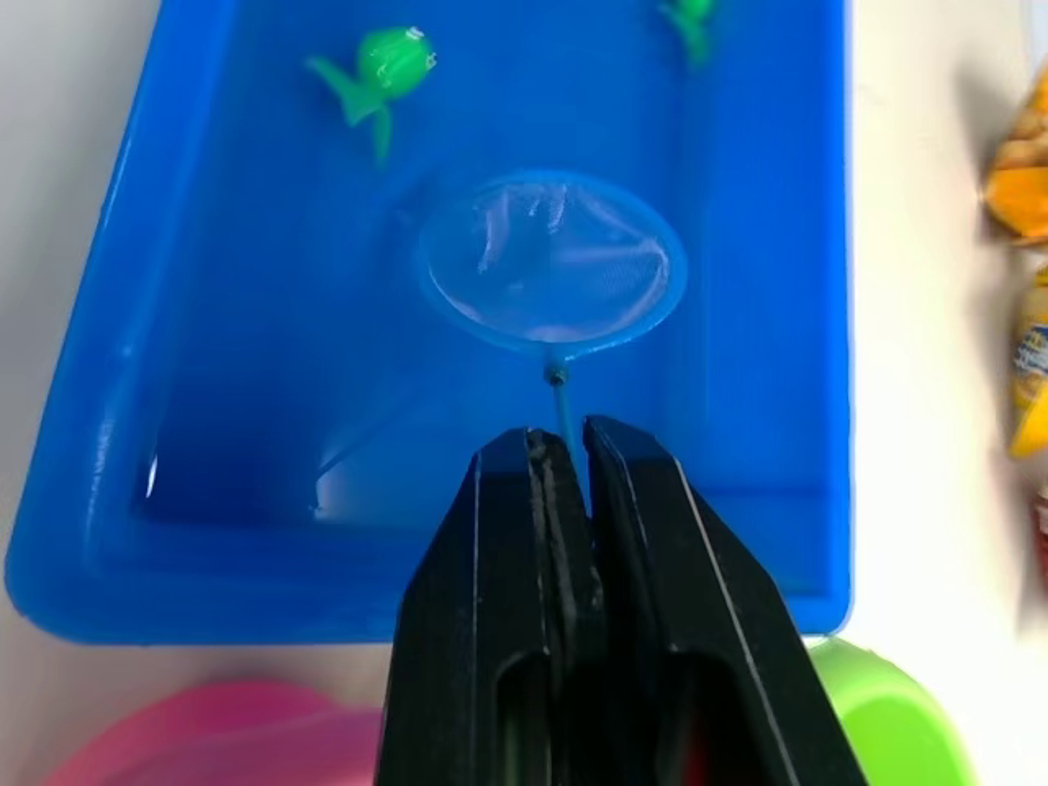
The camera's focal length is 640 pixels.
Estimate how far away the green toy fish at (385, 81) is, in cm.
19.1
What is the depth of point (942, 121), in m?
0.380
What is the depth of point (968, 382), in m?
0.348
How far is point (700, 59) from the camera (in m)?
0.245
